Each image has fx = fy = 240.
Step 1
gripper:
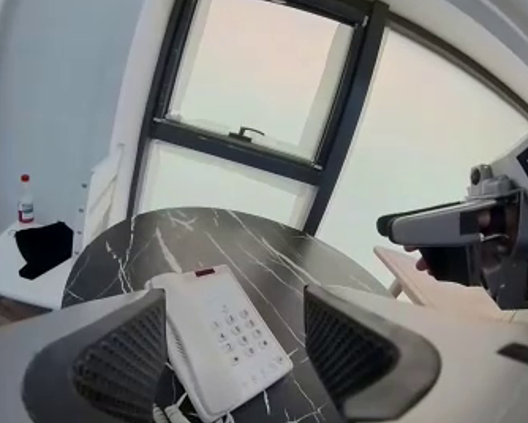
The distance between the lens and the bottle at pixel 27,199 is 68.0 cm.
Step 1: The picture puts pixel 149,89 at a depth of 93.0 cm.
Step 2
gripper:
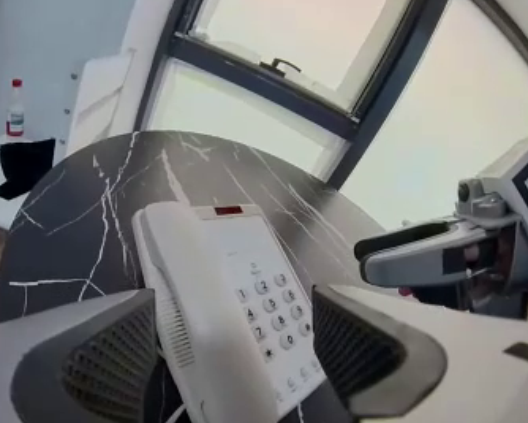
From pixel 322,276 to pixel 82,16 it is 99.8 cm.
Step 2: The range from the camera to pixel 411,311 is 6.6 cm.
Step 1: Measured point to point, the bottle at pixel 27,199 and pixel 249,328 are 96.5 cm apart.
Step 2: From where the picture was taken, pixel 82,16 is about 48.9 cm away.
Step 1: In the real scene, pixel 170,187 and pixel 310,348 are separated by 124.1 cm, point to point.
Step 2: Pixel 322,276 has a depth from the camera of 38.2 cm.
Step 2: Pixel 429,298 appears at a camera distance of 18.9 cm.
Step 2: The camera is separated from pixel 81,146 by 42.8 cm.
